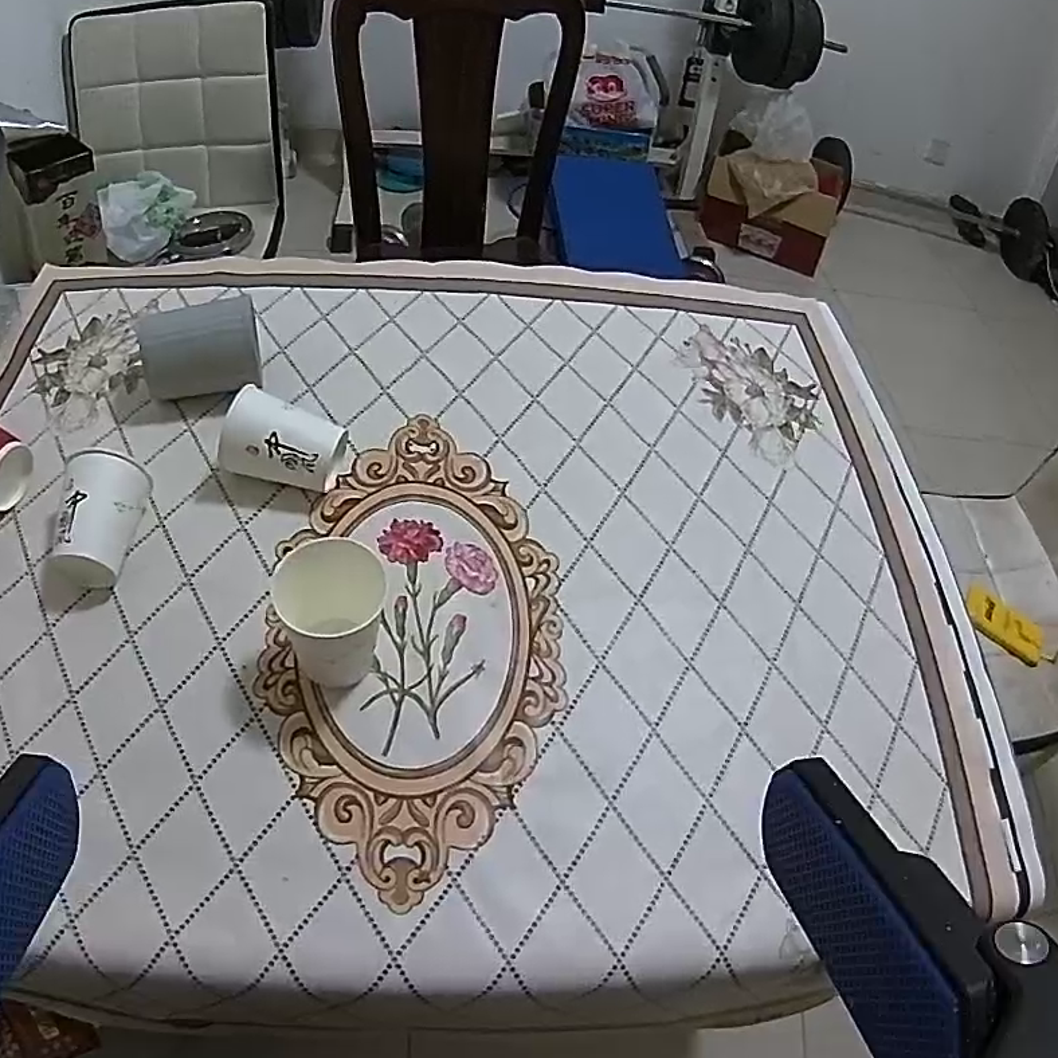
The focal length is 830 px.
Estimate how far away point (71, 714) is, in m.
0.53
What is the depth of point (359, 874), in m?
0.47
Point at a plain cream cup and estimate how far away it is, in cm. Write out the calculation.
Pixel: (332, 612)
Edge pixels: (270, 603), (380, 621)
Apparent span = sqrt((380 - 270)^2 + (621 - 603)^2) = 111 px
Actual span ≈ 6.8 cm
Depth = focal length * actual span / apparent span = 830 * 6.8 / 111 = 50.8 cm
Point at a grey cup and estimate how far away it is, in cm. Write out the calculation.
Pixel: (200, 344)
Edge pixels: (192, 304), (205, 396)
Apparent span = sqrt((205 - 192)^2 + (396 - 304)^2) = 93 px
Actual span ≈ 8.1 cm
Depth = focal length * actual span / apparent span = 830 * 8.1 / 93 = 72.3 cm
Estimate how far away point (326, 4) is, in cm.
188.0
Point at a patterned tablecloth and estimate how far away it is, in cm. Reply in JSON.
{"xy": [694, 757], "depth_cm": 52.4}
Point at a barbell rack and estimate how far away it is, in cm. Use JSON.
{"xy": [732, 20], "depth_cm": 175.6}
